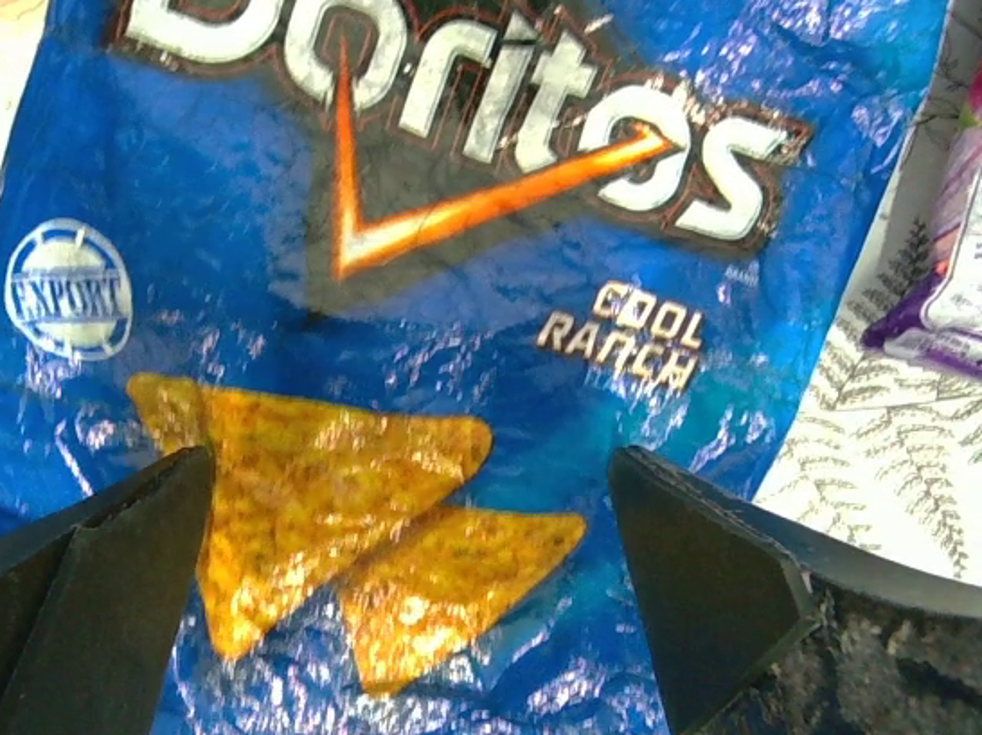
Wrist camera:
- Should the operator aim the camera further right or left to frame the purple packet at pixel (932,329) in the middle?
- right
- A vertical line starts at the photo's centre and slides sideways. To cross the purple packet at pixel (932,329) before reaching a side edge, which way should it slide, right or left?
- right
